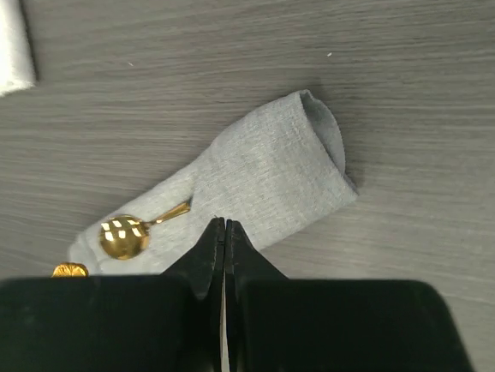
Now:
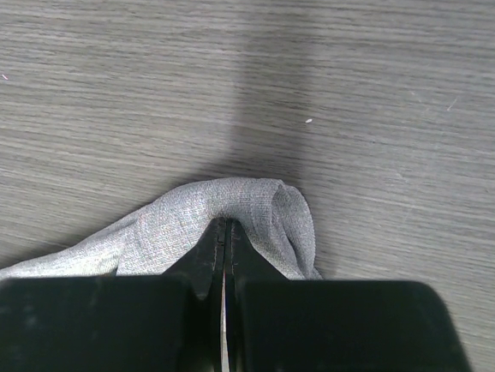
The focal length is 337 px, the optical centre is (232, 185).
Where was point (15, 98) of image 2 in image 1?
[136, 77]
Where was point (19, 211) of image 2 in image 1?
[128, 165]
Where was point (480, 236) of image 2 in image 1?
[478, 123]
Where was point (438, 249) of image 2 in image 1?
[446, 141]
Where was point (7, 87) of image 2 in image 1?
[131, 71]
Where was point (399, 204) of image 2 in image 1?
[406, 107]
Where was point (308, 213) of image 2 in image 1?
[336, 124]
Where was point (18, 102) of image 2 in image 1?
[137, 79]
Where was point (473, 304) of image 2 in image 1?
[489, 192]
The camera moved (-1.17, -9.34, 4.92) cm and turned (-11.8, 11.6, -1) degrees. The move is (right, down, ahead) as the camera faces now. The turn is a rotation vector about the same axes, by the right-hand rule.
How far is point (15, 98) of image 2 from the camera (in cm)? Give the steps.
In image 1: (136, 77)
Lens distortion: small
Corrected for the turn = (136, 77) rotated by (11.8, -11.6, 1) degrees = (45, -23)
Parallax in y = -23 - 98 = -121 px
Pixels from centre = -23 - 185 = -208 px
Depth = (focal length · move down - pixels from centre · move ahead) / parallax = (337 · (-9.34) - (-208) · 4.92) / (-121) = (-3147.58 - (-1023.36)) / (-121) = -2124.22 / (-121) = 17.6 cm
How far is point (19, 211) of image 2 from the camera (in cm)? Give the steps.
In image 1: (128, 165)
Lens distortion: small
Corrected for the turn = (128, 165) rotated by (11.8, -11.6, 1) degrees = (42, 85)
Parallax in y = 85 - 211 = -126 px
Pixels from centre = 85 - 185 = -100 px
Depth = (focal length · move down - pixels from centre · move ahead) / parallax = (337 · (-9.34) - (-100) · 4.92) / (-126) = (-3147.58 - (-492)) / (-126) = -2655.58 / (-126) = 21.1 cm
